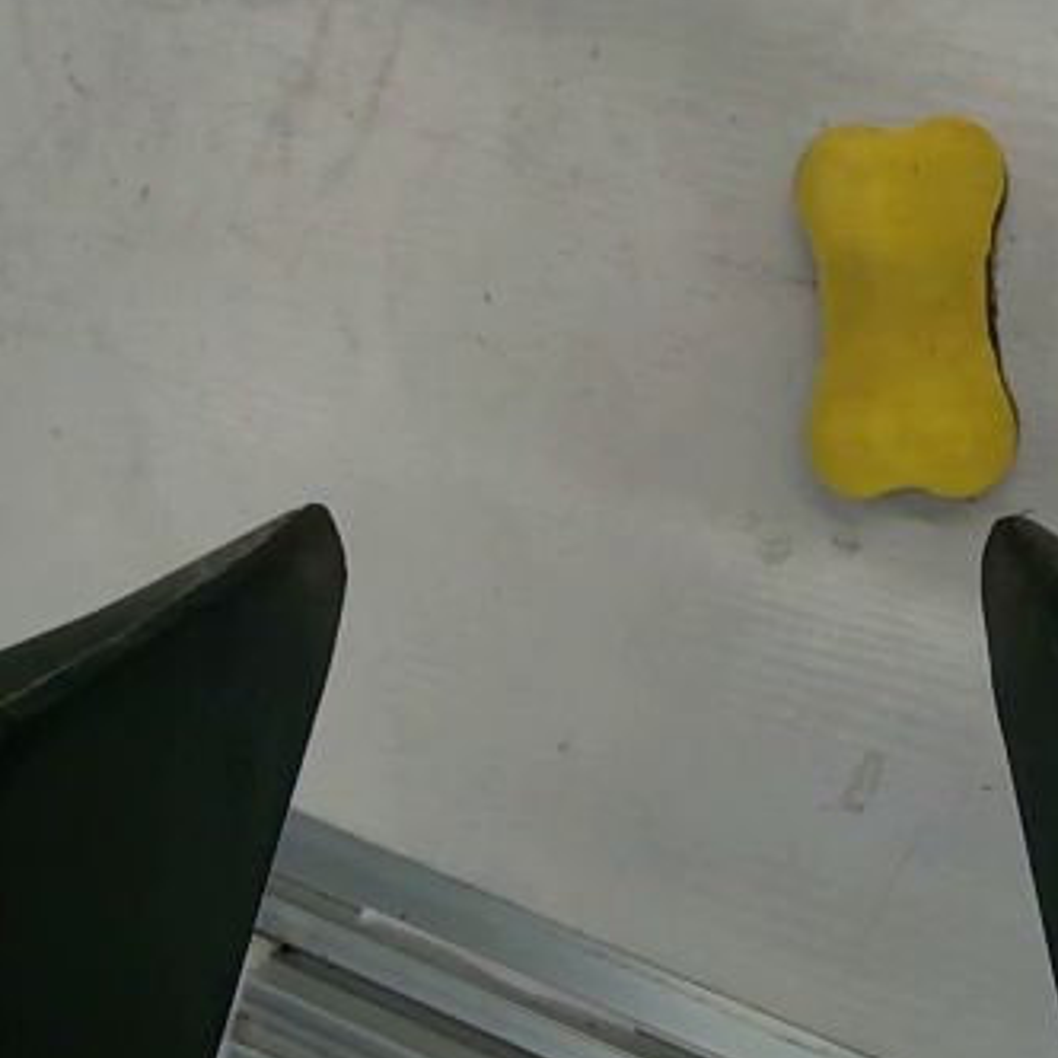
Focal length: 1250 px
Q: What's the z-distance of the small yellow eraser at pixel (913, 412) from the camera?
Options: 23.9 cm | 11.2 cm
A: 23.9 cm
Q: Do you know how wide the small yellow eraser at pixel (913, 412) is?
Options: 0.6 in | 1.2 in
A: 1.2 in
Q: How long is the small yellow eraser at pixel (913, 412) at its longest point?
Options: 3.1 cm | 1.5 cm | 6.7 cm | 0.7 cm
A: 6.7 cm
